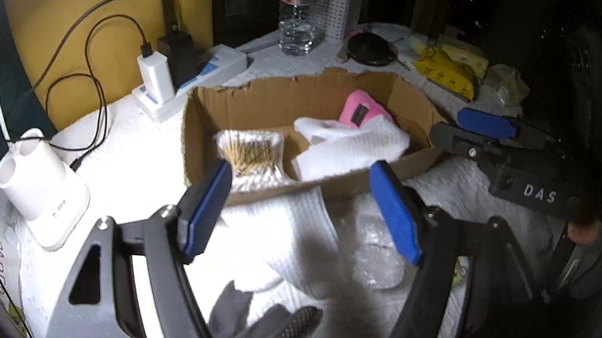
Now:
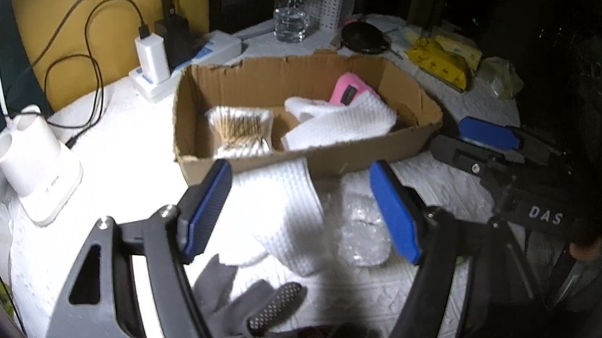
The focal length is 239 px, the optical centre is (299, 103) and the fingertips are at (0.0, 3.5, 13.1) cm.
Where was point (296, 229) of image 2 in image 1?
[309, 253]
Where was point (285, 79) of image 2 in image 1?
[294, 99]
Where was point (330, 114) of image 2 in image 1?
[343, 138]
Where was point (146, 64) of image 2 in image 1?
[149, 83]
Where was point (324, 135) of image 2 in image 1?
[335, 158]
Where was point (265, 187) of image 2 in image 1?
[279, 216]
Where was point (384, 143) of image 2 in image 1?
[397, 166]
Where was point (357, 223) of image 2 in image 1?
[371, 247]
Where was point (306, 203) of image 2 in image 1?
[319, 227]
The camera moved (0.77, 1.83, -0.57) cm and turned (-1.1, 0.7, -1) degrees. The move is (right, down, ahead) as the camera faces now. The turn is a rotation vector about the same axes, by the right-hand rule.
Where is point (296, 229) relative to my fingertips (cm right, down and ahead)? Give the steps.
Same point in image 1: (309, 253)
Lens distortion: too large to triangulate
Depth ~ 15.7 cm
Right of the camera ~ -0.2 cm
Down from the camera ~ 9.3 cm
Offset = (right, down, depth) - fingertips = (-0.2, 9.3, 15.7) - (0.0, 3.5, 13.1) = (-0.2, 5.8, 2.6) cm
Is that point where the fingertips would close? no
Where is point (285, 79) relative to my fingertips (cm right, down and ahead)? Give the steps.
Same point in image 1: (294, 99)
Lens distortion: too large to triangulate
Depth ~ 28.2 cm
Right of the camera = (x - centre x) * depth / focal length = (285 - 299) * 28.2 / 239 = -1.7 cm
Down from the camera = (y - centre y) * depth / focal length = (79 - 103) * 28.2 / 239 = -2.8 cm
Offset = (right, down, depth) - fingertips = (-1.7, -2.8, 28.2) - (0.0, 3.5, 13.1) = (-1.7, -6.3, 15.1) cm
Is that point where the fingertips would close? no
